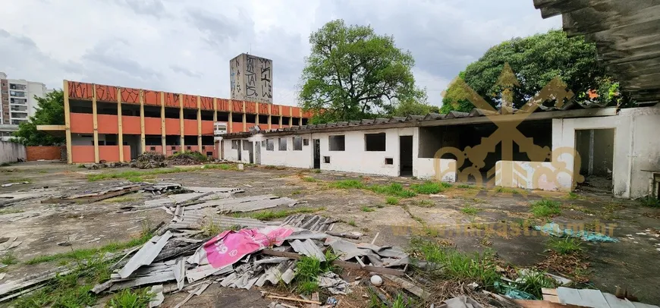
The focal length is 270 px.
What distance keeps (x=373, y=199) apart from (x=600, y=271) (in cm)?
504

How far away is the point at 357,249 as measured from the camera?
12.5ft

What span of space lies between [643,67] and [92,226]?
952 cm

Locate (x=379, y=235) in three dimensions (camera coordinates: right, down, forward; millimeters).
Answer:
(874, 1434, 4773)

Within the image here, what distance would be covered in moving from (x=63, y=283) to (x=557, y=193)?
37.2 ft

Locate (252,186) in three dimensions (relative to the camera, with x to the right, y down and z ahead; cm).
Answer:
(-307, 127, 1073)

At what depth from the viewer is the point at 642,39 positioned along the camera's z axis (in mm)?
2695

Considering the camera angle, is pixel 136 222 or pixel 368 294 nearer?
pixel 368 294

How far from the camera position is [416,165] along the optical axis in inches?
488

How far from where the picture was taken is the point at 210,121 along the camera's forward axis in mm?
28891

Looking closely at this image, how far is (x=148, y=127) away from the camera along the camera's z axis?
2512cm

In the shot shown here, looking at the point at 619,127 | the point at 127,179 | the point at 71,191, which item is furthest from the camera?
the point at 127,179

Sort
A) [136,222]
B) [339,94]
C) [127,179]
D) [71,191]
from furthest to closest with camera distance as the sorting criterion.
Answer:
[339,94] → [127,179] → [71,191] → [136,222]

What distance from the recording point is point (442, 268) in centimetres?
318

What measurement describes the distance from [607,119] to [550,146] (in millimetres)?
6937

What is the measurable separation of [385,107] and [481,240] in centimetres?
2064

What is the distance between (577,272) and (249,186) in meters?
9.66

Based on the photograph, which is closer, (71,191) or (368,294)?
(368,294)

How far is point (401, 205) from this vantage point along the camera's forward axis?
7.11m

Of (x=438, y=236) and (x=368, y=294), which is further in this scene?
(x=438, y=236)

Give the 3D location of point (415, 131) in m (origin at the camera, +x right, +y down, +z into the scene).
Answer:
(3.87, -1.02, 12.33)

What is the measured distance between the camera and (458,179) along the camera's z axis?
11.7 m

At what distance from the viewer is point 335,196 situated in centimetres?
859
